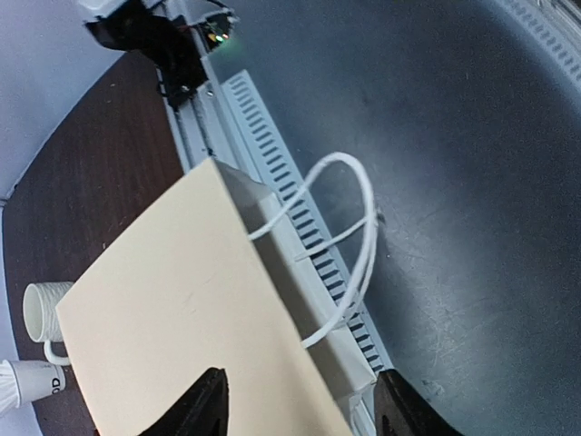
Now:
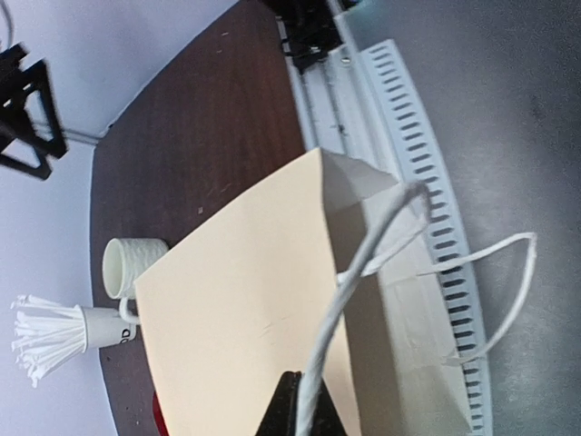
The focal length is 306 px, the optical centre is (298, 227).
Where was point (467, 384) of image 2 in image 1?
[357, 340]
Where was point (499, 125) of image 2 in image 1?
[336, 119]
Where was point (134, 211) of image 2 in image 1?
[46, 262]
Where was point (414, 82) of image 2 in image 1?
[265, 100]
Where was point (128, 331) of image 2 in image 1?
[58, 381]
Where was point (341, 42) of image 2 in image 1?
[207, 78]
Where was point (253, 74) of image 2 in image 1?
[137, 117]
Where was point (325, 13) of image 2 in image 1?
[194, 56]
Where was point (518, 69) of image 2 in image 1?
[350, 72]
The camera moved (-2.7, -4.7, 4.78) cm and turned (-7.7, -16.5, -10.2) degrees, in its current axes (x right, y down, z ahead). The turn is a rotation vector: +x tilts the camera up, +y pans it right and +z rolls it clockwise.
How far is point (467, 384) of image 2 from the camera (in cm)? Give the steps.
In image 1: (357, 340)
Lens distortion: too large to triangulate
Depth ≈ 20.6 cm
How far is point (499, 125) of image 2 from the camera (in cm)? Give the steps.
In image 1: (336, 119)
Lens distortion: too large to triangulate
Depth ≈ 21.1 cm
